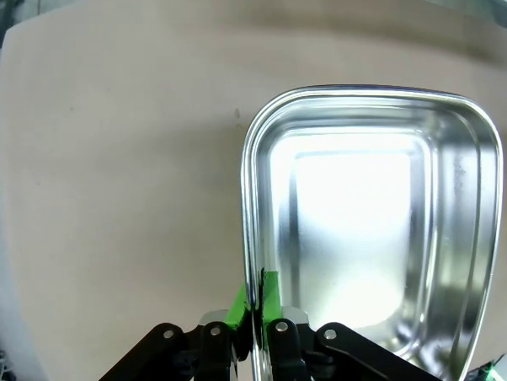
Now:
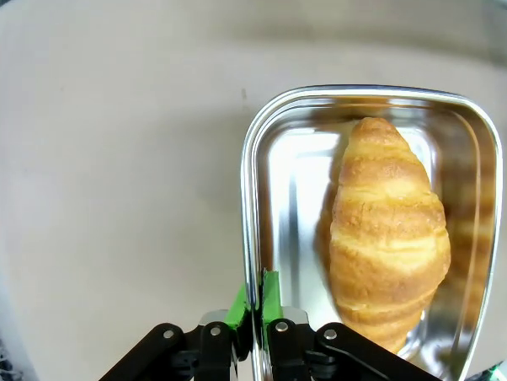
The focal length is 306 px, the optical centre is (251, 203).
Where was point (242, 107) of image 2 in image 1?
[236, 124]
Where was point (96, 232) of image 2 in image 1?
[104, 239]
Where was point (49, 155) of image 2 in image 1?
[60, 169]
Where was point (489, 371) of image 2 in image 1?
[485, 371]
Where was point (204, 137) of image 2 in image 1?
[201, 152]
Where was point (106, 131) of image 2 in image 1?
[113, 148]
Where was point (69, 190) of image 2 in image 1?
[79, 201]
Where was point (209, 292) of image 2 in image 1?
[208, 293]
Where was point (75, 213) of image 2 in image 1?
[85, 222]
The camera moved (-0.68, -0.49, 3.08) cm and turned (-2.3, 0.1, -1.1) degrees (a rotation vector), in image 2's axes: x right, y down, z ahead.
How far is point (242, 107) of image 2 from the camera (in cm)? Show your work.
In image 1: (236, 124)
Lens distortion: small
Without the rotation = (236, 124) rotated by (2.3, -0.1, 1.1) degrees = (237, 110)
Shift in x = 237 - 242 = -5 px, too small to triangulate
Depth by eye: about 27.7 cm
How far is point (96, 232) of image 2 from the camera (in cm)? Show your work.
In image 1: (104, 239)
Lens distortion: too large to triangulate
Depth by eye: about 28.7 cm
